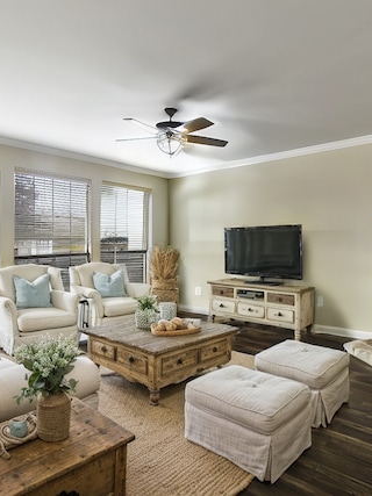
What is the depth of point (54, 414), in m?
1.491
